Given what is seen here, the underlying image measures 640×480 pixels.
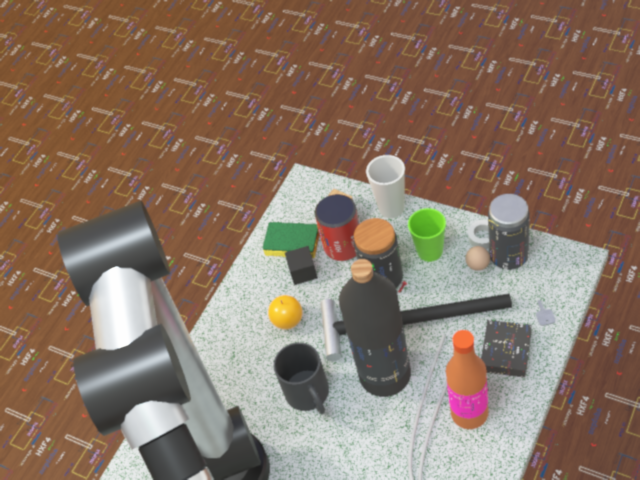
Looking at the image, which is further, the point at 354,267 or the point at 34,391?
the point at 34,391

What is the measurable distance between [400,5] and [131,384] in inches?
108.15

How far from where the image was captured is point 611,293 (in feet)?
9.02

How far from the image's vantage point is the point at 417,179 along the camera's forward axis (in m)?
3.10

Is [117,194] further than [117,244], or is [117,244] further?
[117,194]

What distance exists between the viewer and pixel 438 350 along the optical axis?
1.66 metres

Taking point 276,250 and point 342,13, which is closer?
point 276,250

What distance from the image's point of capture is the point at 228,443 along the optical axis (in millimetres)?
1465

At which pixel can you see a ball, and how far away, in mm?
[477,258], 1712 mm

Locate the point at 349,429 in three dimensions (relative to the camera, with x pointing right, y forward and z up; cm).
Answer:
(4.8, 160.3, -30.6)

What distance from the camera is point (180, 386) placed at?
3.582ft

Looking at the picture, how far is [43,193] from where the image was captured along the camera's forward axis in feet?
10.89

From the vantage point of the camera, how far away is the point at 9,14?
3923 mm

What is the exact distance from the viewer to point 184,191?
3.23 meters

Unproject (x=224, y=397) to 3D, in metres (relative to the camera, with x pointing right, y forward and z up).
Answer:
(-0.161, 1.675, -0.266)

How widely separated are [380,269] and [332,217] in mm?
128

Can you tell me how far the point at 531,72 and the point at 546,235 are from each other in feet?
5.41

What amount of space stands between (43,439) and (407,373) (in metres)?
1.51

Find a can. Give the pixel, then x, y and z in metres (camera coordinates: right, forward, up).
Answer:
[337,226], at (0.030, 1.716, 0.023)
